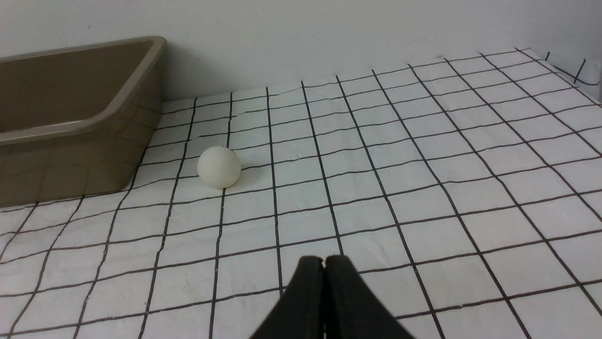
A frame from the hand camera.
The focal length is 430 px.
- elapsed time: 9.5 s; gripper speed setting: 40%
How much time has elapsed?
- The elapsed time is 9.5 s.
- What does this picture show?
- It shows a white surface marked with a dark grid, with a pale round object on it, a brown open container at the left, and dark gripper tips at the bottom edge.
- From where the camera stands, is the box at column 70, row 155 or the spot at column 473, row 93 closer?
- Between the box at column 70, row 155 and the spot at column 473, row 93, the lens is nearest to the box at column 70, row 155.
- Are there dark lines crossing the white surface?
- Yes, dark lines form a grid across the white surface.
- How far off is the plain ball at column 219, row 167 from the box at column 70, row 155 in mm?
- The actual distance between the box at column 70, row 155 and the plain ball at column 219, row 167 is close to 133 millimeters.
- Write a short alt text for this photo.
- A white ball sits on a white surface with a black grid, near a brown box-like container.
